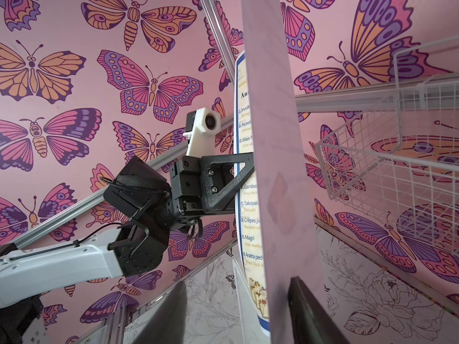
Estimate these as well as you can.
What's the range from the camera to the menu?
From where the picture was taken, the menu is about 9.4in away.
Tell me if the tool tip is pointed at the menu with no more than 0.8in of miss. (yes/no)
no
